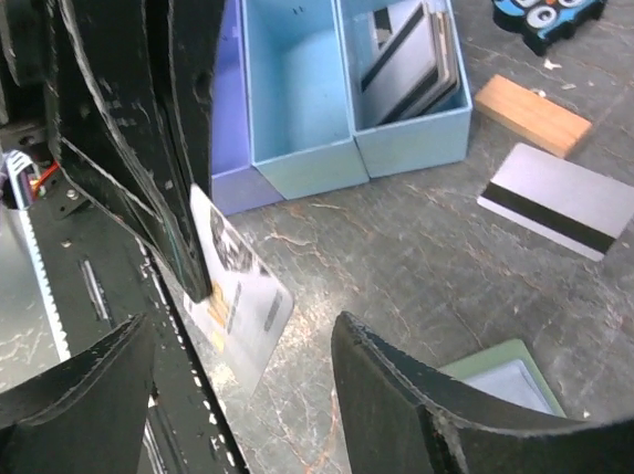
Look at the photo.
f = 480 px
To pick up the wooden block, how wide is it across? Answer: About 3.1cm.
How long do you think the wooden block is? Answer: About 7.7cm.
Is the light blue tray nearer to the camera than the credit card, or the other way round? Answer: The credit card.
